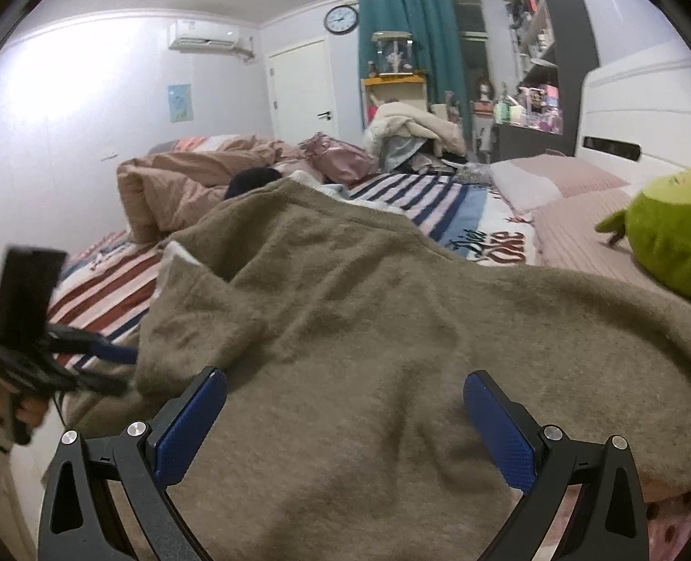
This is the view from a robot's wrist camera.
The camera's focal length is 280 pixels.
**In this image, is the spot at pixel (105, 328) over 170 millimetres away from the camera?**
yes

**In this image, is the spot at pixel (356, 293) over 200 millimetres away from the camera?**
yes

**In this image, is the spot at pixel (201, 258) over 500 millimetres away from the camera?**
no

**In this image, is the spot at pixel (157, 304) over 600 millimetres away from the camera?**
no

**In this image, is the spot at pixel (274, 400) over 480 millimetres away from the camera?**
no

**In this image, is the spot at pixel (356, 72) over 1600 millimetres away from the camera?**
yes

